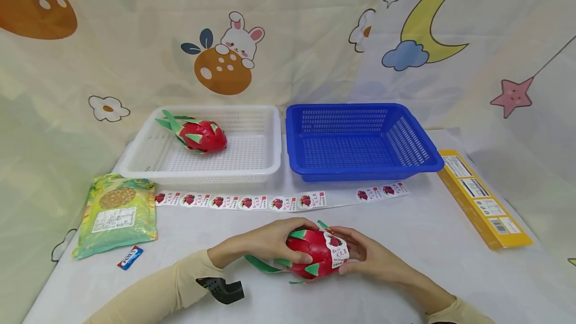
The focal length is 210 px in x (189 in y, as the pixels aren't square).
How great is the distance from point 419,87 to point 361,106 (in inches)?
6.13

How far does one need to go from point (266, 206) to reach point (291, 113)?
285mm

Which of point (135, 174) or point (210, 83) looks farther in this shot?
point (210, 83)

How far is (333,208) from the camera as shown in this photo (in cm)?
50.7

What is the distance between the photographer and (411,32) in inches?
18.13

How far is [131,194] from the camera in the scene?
1.605ft

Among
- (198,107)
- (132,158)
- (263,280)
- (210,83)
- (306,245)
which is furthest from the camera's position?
(198,107)

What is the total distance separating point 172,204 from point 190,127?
0.220 meters

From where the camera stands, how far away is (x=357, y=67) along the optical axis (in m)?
0.522

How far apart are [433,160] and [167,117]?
0.668 metres

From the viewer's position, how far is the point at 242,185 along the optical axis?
0.533 meters

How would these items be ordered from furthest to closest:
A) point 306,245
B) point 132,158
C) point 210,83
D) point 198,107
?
1. point 198,107
2. point 210,83
3. point 132,158
4. point 306,245

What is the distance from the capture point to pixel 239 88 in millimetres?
541

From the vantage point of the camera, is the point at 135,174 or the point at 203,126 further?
the point at 203,126

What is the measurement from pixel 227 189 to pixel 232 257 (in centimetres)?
22.6

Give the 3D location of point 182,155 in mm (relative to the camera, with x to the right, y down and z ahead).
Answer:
(-298, -20, 600)

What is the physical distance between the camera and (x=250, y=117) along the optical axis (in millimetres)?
617

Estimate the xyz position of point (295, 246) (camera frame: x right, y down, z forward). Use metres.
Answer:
(0.015, 0.163, 0.363)

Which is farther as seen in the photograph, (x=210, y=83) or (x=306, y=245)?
(x=210, y=83)

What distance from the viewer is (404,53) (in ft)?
1.637

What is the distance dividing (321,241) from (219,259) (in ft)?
0.553

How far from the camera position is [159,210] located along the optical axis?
19.46 inches

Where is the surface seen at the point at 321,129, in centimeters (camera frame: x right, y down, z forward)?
(10.8, -11.3, 65.4)
